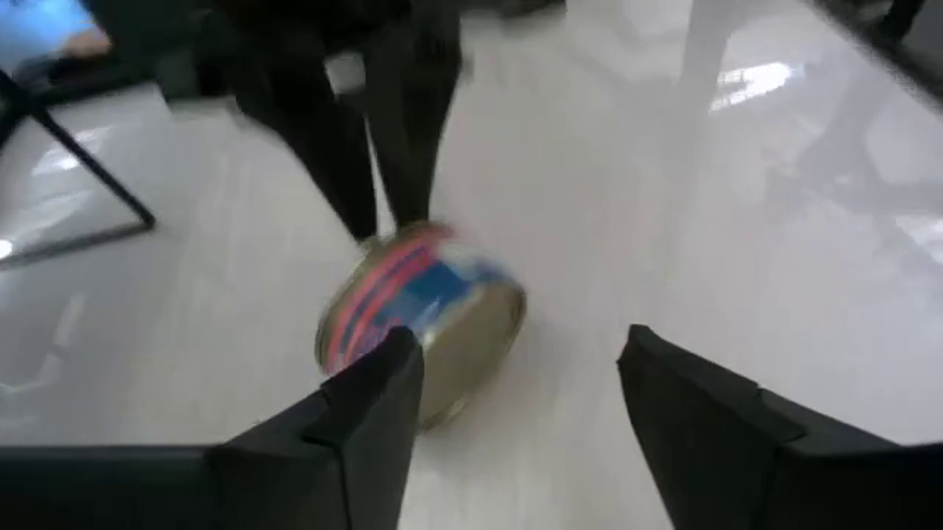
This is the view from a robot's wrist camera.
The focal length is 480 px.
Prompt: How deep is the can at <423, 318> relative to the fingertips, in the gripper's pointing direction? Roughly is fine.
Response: 2 in

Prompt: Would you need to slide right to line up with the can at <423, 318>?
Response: no

